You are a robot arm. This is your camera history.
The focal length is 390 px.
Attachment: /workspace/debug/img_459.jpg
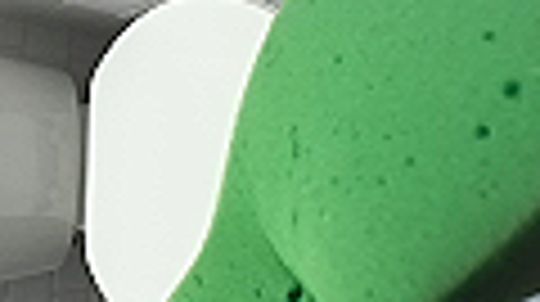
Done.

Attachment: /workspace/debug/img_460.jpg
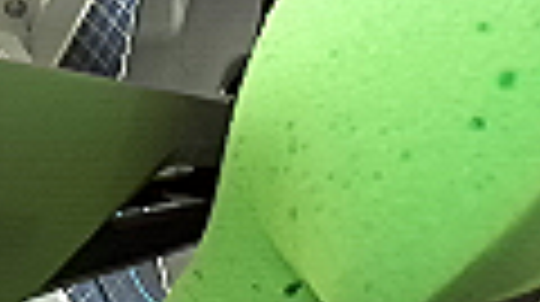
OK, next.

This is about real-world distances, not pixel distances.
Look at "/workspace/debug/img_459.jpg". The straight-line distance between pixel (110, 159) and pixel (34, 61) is 34.3 cm.
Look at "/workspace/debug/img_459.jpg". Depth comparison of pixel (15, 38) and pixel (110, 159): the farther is pixel (15, 38).
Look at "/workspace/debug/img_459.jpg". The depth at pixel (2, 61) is 61.4 cm.
